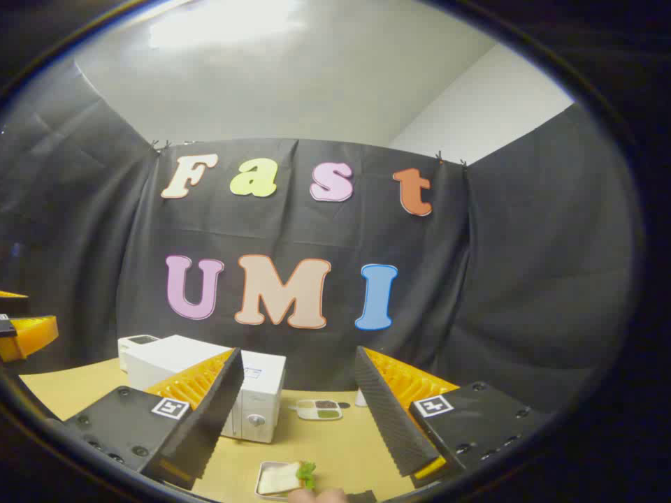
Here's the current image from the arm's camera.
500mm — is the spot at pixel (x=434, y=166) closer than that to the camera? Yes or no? no
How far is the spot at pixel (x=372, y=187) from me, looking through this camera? 969mm
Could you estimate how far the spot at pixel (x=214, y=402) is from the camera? 71mm
